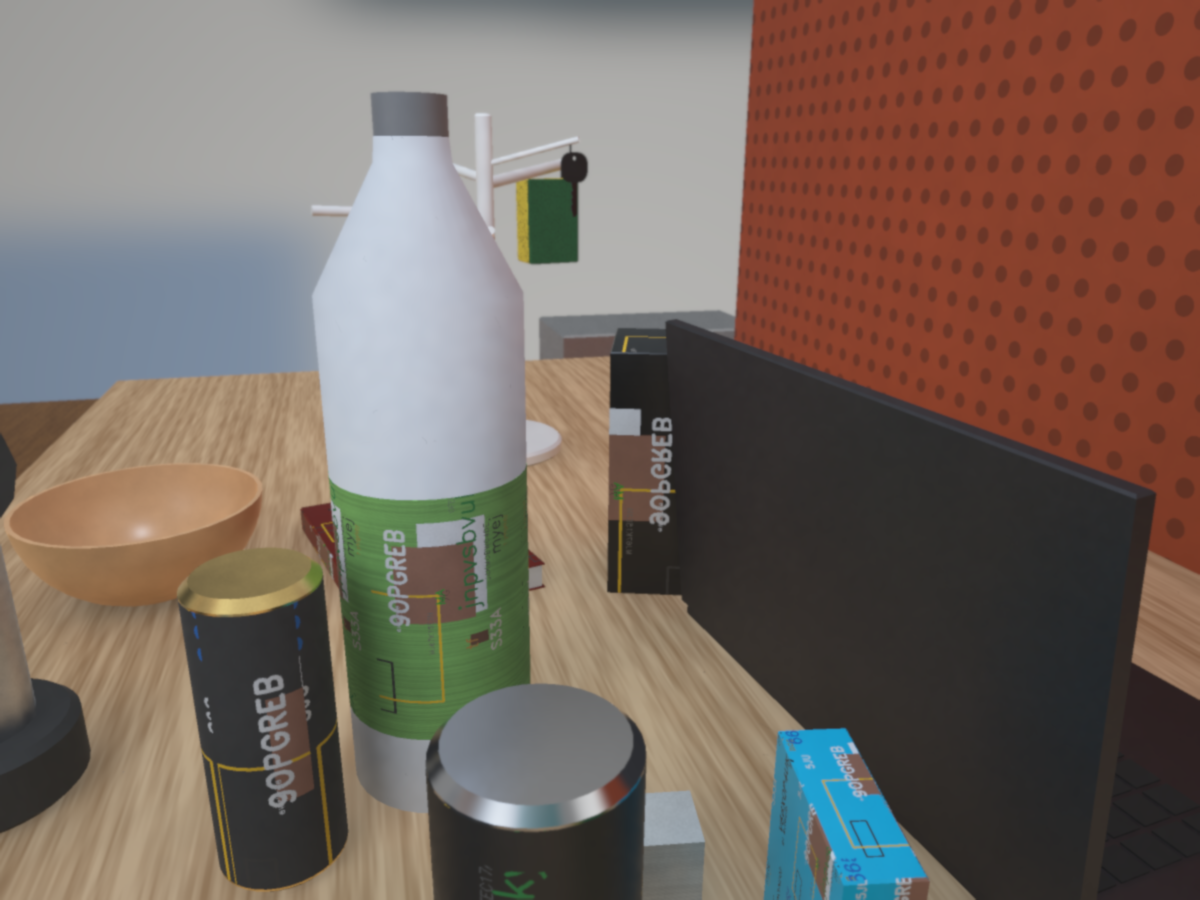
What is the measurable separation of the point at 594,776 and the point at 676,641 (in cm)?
31.0

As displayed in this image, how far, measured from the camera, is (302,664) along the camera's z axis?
33.5 cm

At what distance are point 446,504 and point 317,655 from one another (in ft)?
0.252

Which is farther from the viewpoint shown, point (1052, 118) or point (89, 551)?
point (1052, 118)

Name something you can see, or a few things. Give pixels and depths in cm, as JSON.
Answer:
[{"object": "bowl", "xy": [131, 519], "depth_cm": 66.0}, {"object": "block", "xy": [672, 848], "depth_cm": 34.7}]

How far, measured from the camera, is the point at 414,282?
0.334 m

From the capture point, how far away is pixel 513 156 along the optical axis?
81.9 cm

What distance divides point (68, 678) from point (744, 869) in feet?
1.294

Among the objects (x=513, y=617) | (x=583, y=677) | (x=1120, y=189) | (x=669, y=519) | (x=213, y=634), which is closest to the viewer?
(x=213, y=634)

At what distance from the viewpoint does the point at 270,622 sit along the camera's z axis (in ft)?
1.055

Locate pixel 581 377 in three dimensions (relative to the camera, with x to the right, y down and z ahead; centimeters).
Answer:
(-2.6, -10.1, 122.4)

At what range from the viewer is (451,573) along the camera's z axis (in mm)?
369

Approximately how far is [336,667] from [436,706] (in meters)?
0.158

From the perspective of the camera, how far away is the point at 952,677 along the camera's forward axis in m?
0.342

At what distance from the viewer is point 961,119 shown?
2.822 ft

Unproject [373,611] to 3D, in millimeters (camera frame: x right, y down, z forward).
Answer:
(-97, 69, 377)

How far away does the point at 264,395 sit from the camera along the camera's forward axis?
111.5cm

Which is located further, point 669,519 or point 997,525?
point 669,519
